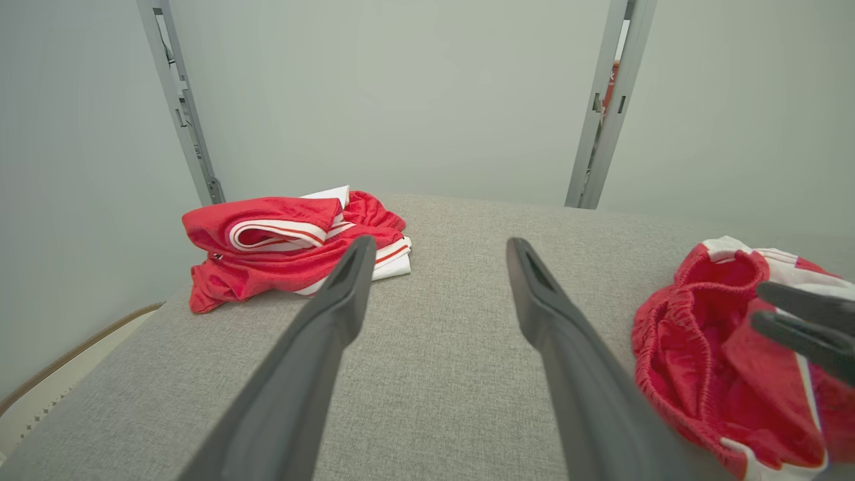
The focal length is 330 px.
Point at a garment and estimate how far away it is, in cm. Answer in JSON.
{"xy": [274, 241], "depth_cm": 29.3}
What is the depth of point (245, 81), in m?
0.77
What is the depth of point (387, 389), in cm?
22.5
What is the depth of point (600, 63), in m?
0.63
